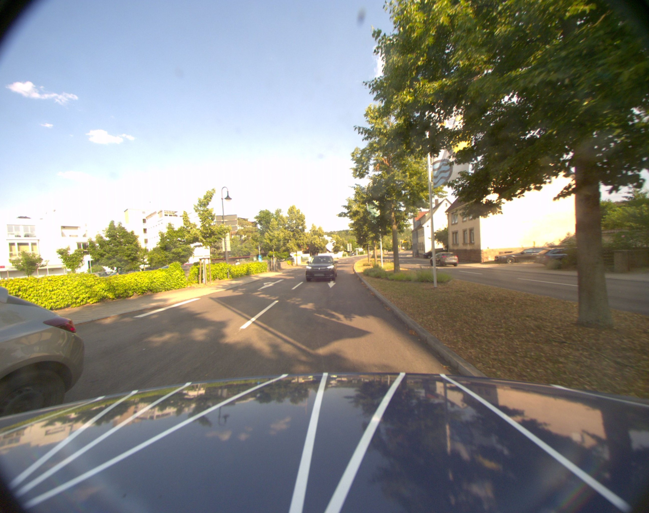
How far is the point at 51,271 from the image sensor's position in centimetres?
4574

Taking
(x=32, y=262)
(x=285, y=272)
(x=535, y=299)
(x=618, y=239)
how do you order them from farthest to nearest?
(x=32, y=262) → (x=285, y=272) → (x=618, y=239) → (x=535, y=299)

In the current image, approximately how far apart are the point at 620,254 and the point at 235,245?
82.2 metres

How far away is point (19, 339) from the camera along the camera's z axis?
2051 mm

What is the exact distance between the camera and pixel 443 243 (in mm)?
40482

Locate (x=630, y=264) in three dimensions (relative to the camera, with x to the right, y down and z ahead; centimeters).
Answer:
(1805, 32, 1351)

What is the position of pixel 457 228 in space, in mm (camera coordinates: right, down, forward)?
(17791, -4107, 30883)

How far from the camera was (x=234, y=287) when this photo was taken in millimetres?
13287

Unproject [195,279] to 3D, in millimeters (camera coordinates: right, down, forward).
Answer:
(-8076, 1288, 14154)

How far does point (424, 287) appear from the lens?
988 cm

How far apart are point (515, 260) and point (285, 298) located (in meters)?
23.4

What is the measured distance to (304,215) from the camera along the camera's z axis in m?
35.5

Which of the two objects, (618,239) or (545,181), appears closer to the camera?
(545,181)

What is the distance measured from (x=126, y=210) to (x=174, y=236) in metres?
78.4

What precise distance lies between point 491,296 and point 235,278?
16.3 metres

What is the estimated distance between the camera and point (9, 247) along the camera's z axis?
41.9 m

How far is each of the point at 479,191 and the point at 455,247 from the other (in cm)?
2919

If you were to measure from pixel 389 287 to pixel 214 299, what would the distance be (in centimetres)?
774

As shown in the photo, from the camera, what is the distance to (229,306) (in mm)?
8061

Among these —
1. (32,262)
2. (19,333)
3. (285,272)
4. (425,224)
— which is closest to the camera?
(19,333)

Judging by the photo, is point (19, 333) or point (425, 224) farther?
point (425, 224)

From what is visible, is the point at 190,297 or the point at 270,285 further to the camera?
the point at 270,285

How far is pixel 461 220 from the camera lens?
654 cm
